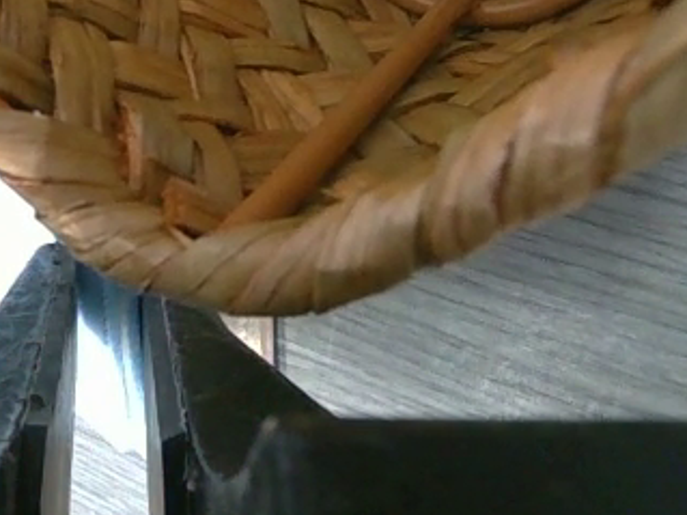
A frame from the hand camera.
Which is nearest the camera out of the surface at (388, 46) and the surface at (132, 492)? surface at (388, 46)
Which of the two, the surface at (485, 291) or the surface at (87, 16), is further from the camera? surface at (485, 291)
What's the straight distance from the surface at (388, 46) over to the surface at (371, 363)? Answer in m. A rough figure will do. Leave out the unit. 0.06
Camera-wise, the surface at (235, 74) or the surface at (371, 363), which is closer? surface at (235, 74)
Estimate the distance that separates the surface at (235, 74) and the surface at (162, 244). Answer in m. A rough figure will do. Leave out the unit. 0.03
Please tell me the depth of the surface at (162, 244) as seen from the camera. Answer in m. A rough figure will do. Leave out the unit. 0.06
